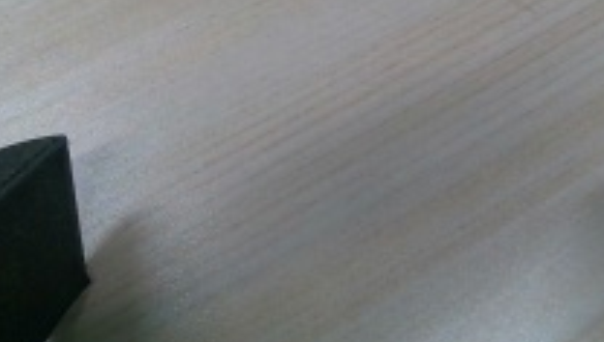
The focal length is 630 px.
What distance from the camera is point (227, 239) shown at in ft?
0.339

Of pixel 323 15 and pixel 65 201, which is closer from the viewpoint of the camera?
pixel 65 201

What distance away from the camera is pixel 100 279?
0.102 m

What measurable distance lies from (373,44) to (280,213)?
0.036 meters

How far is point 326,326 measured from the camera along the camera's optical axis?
98 millimetres

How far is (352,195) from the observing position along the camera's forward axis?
105 mm

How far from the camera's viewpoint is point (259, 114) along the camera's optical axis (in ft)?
0.365

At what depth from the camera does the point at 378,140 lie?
109mm

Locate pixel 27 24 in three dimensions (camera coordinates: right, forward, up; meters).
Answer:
(-0.052, 0.120, 0.028)

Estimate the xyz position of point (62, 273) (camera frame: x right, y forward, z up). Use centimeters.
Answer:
(-3.2, 8.6, -1.4)

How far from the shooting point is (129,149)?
110mm

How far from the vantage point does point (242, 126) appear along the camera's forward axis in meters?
0.111

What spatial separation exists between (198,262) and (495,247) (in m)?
0.047

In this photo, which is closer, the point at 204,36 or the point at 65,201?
the point at 65,201

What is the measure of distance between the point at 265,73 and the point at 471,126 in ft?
0.124

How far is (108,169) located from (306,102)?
0.036 metres

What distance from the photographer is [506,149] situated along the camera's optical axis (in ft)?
0.352

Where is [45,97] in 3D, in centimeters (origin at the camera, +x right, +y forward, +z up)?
(-4.6, 11.4, 1.3)

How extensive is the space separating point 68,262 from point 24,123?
0.120 ft

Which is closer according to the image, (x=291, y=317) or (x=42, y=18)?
(x=291, y=317)

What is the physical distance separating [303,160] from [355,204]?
1.2 cm
